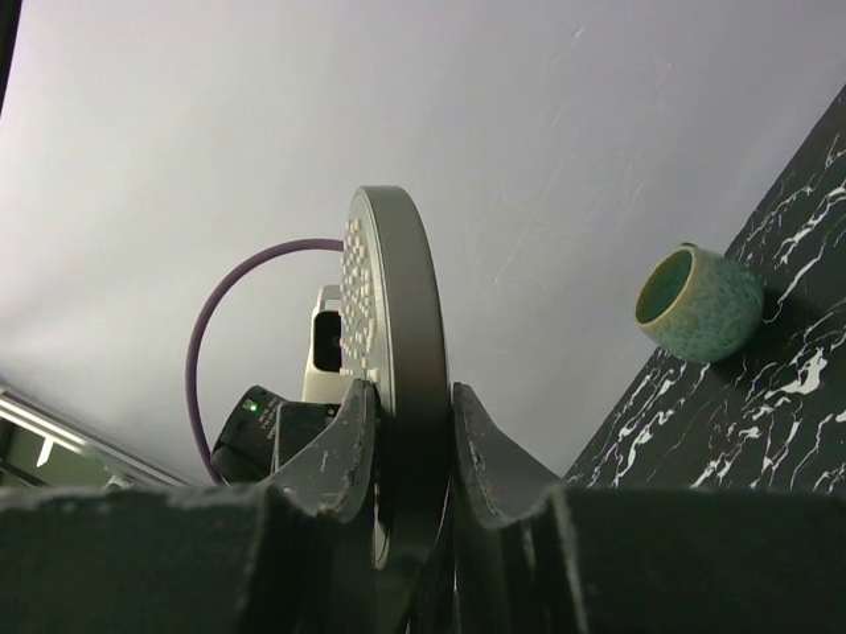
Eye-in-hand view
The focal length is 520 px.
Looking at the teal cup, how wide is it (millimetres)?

About 117 millimetres

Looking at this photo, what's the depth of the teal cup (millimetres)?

About 465 millimetres

